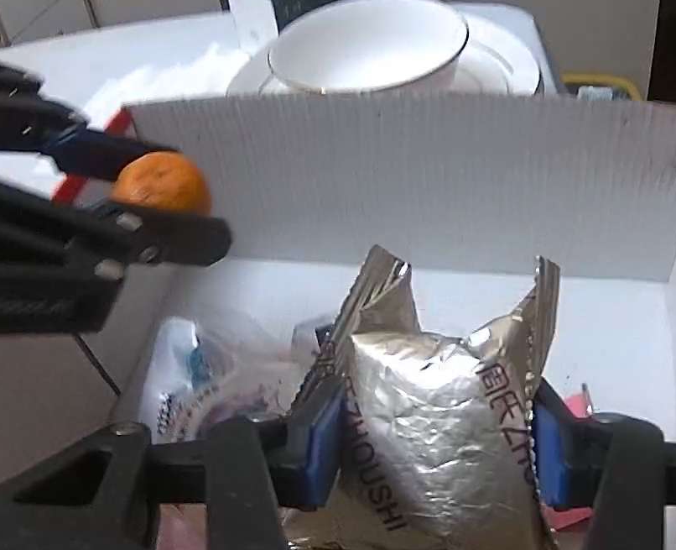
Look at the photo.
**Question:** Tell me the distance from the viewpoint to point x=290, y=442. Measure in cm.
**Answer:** 10.2 cm

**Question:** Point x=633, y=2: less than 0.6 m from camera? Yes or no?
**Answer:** No

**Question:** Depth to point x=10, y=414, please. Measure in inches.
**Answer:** 9.2 in

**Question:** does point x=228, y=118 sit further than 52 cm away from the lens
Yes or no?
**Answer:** No

